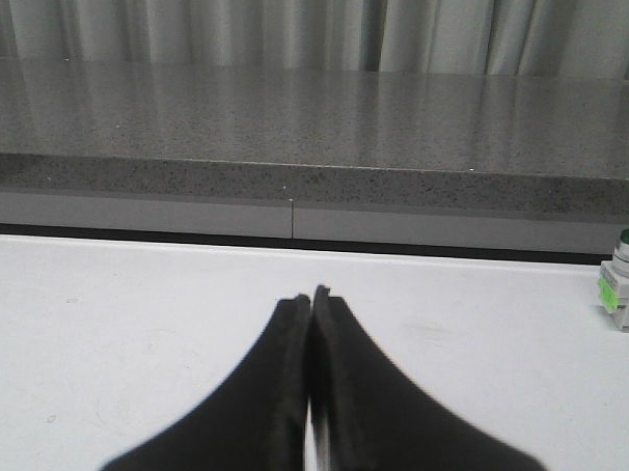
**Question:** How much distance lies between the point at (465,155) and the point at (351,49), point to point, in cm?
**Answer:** roughly 60.9 centimetres

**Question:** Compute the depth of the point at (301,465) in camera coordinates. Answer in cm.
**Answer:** roughly 8.0 centimetres

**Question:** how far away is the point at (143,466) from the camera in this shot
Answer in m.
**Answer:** roughly 0.060 metres

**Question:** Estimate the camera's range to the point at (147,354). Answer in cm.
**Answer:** roughly 39.2 centimetres

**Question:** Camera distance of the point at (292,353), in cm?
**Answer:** roughly 9.6 centimetres

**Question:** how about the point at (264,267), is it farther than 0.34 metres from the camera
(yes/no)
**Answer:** yes

